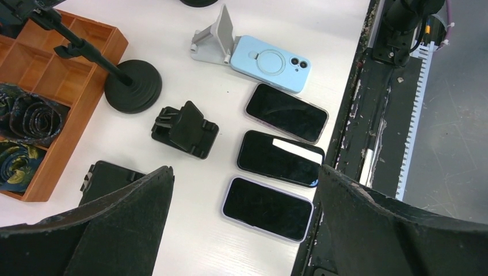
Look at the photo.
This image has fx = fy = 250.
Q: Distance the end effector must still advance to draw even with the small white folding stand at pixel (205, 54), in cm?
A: Looks like 37.0 centimeters.
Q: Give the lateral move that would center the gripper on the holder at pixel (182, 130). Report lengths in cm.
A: Close to 9.9 centimeters to the left.
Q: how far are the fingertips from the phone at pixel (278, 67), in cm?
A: Close to 37.4 centimeters.
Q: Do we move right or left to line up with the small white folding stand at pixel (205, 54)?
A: Left, judging by the image.
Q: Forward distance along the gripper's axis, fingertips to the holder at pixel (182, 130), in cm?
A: 17.6 centimeters or so.
